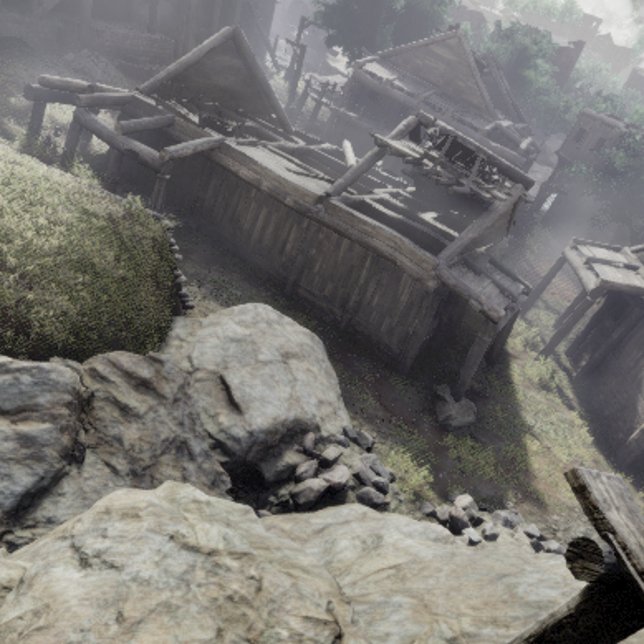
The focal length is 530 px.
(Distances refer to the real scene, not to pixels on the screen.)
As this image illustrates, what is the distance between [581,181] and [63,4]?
3336cm

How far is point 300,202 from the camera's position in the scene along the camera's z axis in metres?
18.5

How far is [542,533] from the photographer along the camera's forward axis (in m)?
13.1

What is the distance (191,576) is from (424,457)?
10456 mm

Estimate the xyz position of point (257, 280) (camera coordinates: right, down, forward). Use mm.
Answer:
(-2313, -1388, 19299)

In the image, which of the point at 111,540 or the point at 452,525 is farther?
the point at 452,525

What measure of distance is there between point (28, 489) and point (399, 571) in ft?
17.9

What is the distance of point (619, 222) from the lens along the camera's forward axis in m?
36.4

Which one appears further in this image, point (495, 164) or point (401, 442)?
point (495, 164)

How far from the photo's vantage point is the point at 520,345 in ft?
75.4

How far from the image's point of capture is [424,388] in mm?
17418

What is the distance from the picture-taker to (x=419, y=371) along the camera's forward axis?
59.6ft

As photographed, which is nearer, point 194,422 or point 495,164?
point 194,422

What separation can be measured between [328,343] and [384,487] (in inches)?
252

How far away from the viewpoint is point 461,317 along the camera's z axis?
21119 mm

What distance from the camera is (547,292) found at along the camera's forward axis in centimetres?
3147

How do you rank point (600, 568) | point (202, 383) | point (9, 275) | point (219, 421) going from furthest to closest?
1. point (202, 383)
2. point (219, 421)
3. point (9, 275)
4. point (600, 568)

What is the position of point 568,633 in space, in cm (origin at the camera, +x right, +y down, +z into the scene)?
(186, 235, 373)

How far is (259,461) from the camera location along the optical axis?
11.3 m

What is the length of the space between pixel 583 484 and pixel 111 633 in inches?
163

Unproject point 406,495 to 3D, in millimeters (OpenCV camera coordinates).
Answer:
(2132, 4417, 12934)

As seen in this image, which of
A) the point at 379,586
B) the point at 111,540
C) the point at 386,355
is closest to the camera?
the point at 111,540

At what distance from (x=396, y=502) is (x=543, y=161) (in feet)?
236
